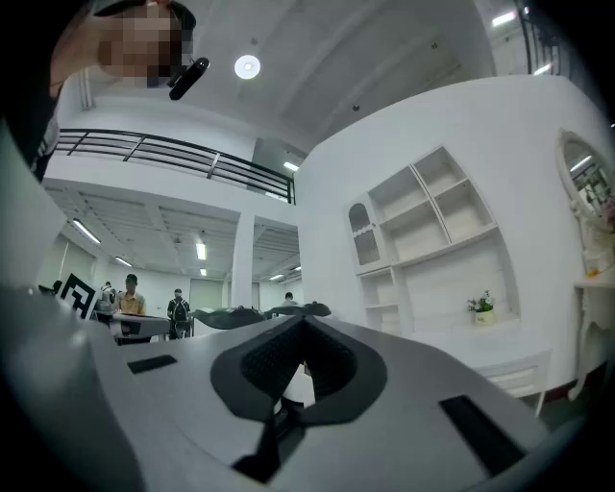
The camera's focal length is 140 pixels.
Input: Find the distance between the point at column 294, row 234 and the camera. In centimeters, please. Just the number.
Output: 347
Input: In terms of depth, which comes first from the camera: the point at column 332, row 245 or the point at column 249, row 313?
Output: point at column 249, row 313
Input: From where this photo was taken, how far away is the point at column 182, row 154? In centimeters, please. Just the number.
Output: 194
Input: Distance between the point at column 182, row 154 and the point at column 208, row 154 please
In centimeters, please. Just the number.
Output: 51
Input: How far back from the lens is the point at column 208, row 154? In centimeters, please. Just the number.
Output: 226
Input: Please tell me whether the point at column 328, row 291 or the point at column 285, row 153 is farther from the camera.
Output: point at column 285, row 153
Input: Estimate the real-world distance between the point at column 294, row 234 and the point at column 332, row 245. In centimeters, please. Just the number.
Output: 181
